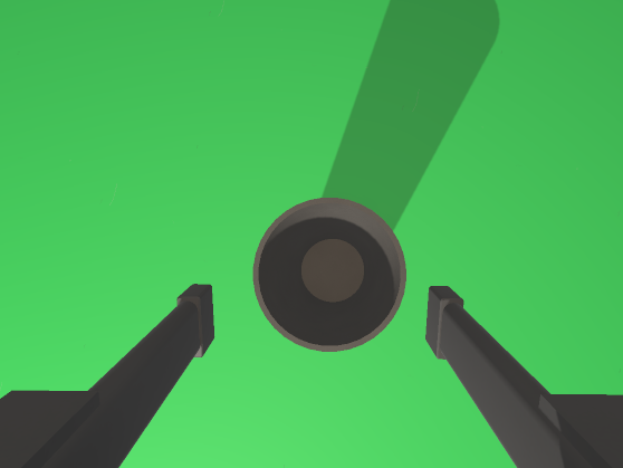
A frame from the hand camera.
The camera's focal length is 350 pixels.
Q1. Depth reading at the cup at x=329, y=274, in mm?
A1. Roughly 283 mm from the viewpoint.

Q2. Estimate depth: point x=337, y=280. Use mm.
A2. Approximately 282 mm.

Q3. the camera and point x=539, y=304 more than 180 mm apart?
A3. yes

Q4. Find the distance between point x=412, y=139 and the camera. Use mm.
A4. Its depth is about 291 mm.

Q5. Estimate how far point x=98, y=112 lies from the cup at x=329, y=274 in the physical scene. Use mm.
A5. Roughly 248 mm in a straight line.

